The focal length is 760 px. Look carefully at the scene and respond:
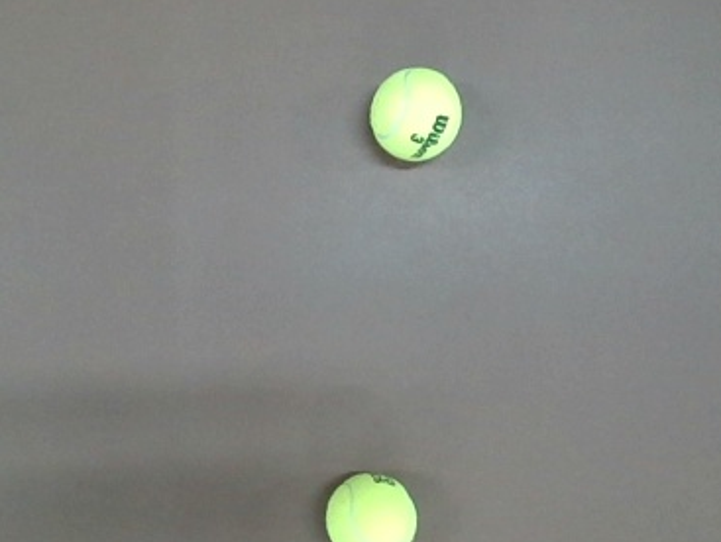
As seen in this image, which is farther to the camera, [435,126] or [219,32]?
[219,32]

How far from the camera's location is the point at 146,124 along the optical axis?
1.943ft

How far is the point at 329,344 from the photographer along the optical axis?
59.7 centimetres

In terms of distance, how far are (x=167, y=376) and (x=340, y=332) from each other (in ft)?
0.460

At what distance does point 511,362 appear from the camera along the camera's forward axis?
23.67 inches

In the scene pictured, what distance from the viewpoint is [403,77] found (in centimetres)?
56.2

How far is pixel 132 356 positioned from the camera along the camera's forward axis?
593mm

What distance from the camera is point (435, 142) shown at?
563mm

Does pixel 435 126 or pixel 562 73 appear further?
pixel 562 73

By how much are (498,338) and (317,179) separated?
0.189m

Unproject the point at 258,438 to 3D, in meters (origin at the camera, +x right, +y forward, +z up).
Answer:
(-0.081, 0.596, -0.133)

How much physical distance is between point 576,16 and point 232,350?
1.228ft

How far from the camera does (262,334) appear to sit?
596 millimetres

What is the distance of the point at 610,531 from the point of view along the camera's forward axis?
604 millimetres

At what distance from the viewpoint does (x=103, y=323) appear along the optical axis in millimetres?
592

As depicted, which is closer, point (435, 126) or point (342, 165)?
point (435, 126)

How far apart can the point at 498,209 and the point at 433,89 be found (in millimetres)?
110

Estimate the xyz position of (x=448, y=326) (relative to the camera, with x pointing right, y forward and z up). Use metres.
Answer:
(0.069, 0.600, -0.044)

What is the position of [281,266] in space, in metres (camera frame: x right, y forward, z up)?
(-0.062, 0.596, 0.003)

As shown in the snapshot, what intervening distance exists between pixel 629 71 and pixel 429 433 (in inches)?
12.76

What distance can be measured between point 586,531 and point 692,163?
0.303 meters
